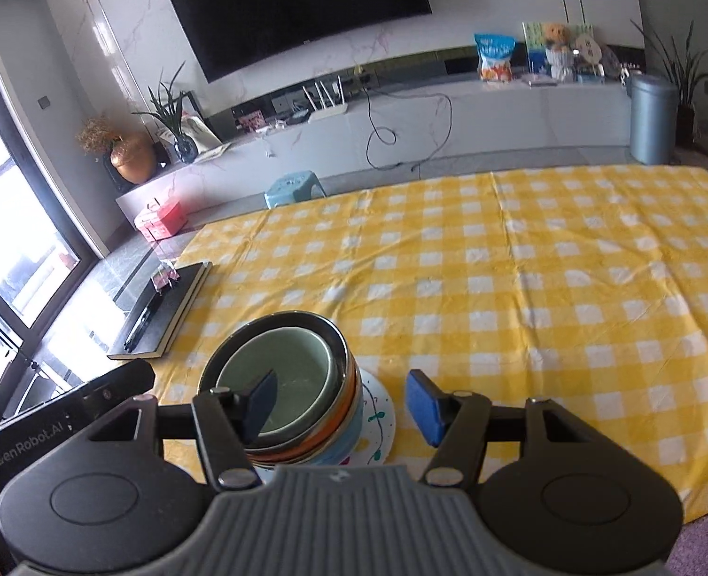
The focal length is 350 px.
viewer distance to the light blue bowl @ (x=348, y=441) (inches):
10.3
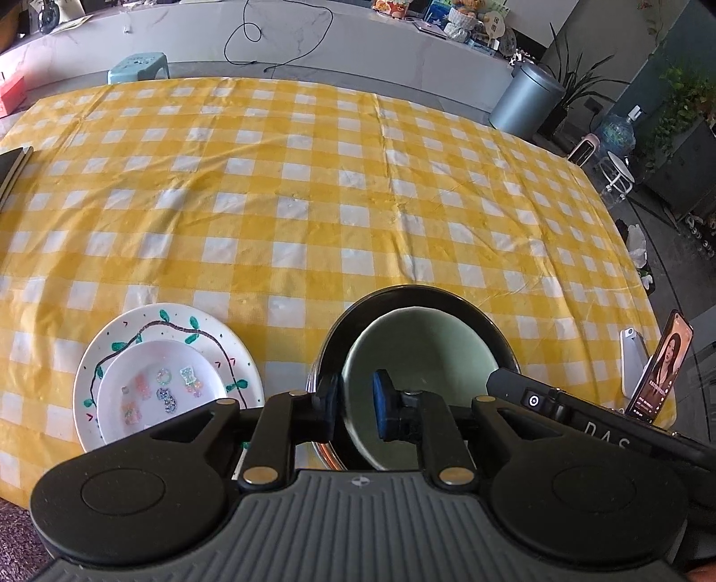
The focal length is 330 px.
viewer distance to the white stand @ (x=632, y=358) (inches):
13.7
